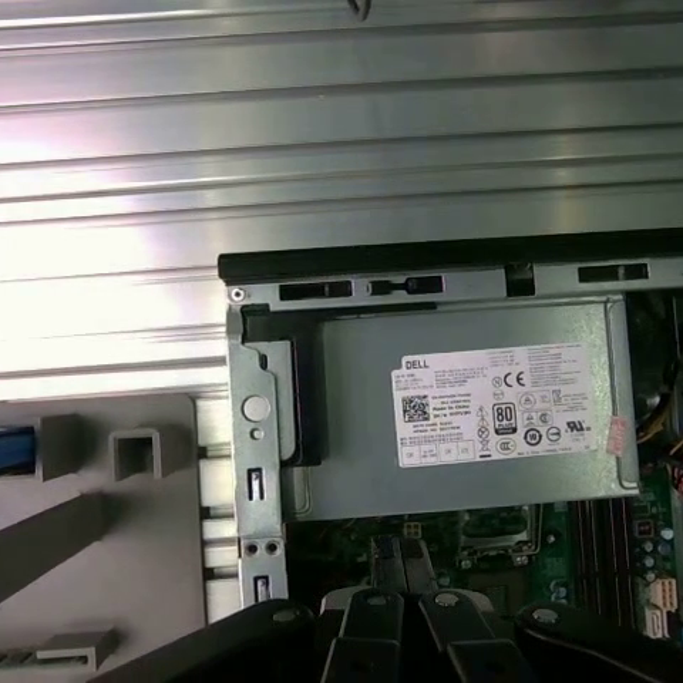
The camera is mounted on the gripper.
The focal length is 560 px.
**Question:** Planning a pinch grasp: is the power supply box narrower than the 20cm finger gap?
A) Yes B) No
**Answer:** A)

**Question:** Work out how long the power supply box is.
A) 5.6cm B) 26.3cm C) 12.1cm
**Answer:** C)

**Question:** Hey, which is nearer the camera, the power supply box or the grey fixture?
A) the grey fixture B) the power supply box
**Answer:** B)

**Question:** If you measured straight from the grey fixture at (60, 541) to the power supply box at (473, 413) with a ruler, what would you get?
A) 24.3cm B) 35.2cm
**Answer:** A)

